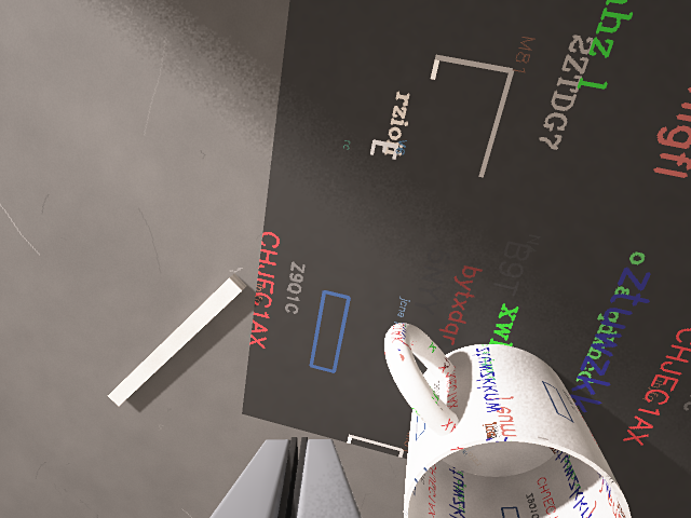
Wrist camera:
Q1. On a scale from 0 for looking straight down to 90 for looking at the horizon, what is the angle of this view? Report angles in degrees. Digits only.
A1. 22

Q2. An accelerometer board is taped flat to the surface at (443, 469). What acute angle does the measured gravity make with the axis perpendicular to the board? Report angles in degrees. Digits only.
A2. 87

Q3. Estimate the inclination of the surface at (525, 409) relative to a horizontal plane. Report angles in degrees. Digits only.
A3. 89

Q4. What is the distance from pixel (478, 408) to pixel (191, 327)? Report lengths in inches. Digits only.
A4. 6

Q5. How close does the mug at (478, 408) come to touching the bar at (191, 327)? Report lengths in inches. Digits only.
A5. 3

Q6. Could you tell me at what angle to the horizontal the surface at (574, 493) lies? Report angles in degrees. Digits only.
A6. 88

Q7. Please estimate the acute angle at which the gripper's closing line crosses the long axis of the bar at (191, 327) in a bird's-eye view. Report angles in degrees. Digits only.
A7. 44

